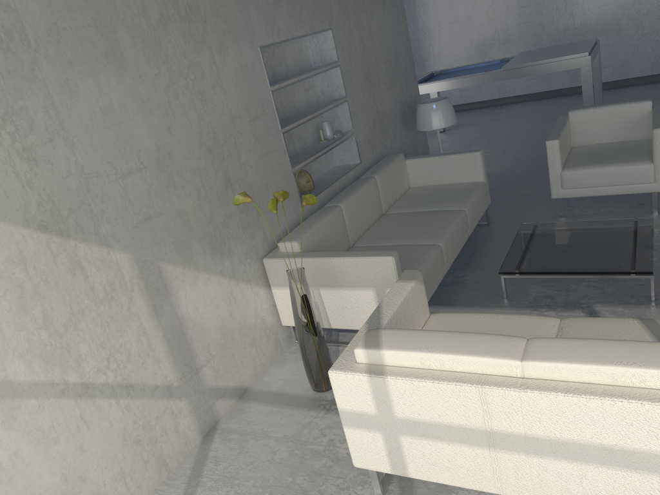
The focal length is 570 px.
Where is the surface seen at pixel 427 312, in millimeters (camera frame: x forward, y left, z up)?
(2620, -445, -297)

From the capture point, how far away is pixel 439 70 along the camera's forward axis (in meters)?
7.51

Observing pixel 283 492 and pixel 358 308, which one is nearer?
pixel 283 492

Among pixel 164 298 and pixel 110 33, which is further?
pixel 164 298

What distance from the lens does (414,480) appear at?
7.33 ft

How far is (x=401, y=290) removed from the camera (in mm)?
2445

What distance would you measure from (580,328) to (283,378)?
1.56 meters

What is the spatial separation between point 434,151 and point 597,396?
5.69 meters

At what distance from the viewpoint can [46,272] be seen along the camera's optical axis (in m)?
2.11

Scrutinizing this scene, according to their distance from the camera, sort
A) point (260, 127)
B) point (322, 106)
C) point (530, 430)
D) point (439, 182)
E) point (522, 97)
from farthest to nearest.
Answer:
1. point (522, 97)
2. point (439, 182)
3. point (322, 106)
4. point (260, 127)
5. point (530, 430)

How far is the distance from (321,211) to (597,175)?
199 cm

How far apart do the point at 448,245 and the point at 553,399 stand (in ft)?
6.22

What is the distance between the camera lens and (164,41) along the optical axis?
2.64 meters

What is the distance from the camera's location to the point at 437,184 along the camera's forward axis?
14.7 feet

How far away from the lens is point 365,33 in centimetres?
447

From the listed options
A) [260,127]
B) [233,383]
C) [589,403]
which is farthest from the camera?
[260,127]

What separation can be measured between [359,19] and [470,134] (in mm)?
3401

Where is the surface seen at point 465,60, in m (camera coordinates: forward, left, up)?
(8.62, -2.04, 2.82)

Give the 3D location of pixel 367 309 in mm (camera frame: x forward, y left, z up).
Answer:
(3013, -195, -324)

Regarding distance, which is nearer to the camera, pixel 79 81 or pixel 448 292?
pixel 79 81

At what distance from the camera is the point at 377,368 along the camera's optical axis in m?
1.95

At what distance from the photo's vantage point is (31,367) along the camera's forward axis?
205cm

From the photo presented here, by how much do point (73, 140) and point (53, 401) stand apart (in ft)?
3.26
